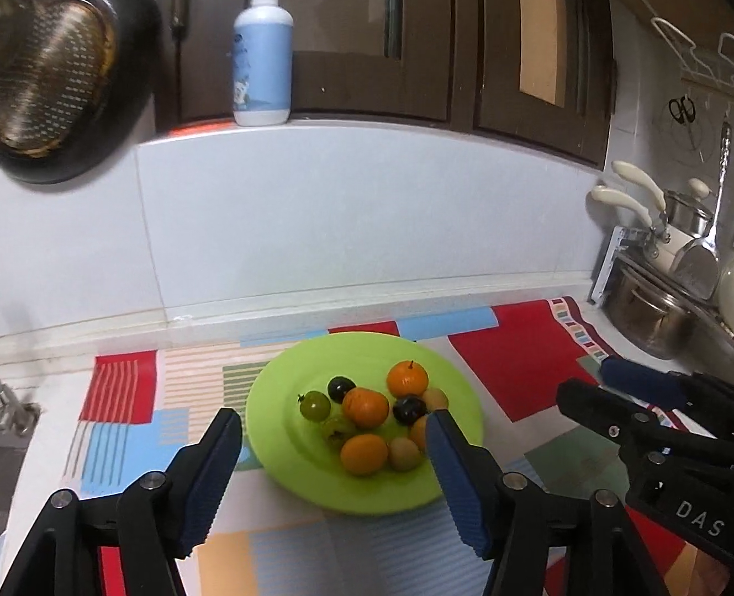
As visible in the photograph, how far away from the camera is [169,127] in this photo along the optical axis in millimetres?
299

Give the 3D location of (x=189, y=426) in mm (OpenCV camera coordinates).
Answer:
(-167, 121, 272)

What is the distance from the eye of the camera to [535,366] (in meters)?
0.395

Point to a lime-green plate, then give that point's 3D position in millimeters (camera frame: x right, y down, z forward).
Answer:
(283, 466), at (-64, 132, 236)

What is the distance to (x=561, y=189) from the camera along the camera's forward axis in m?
0.444

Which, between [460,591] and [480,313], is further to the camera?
[480,313]

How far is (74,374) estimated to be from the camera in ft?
0.982

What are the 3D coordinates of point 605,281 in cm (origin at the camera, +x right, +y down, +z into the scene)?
(46.1, -4.2, 53.8)

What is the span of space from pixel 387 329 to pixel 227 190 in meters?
0.246

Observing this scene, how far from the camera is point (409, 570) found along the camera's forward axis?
182 millimetres

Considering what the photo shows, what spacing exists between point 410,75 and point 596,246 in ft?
1.496

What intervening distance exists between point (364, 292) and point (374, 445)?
8.30 inches

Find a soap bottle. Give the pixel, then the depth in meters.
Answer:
(263, 58), 0.254 meters

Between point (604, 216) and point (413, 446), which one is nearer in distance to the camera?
point (413, 446)

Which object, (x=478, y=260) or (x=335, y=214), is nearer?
(x=335, y=214)

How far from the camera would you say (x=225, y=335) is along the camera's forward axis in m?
0.363

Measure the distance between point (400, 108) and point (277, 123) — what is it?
0.166 meters

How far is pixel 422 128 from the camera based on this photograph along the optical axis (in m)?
0.380

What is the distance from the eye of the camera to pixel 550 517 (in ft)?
0.201
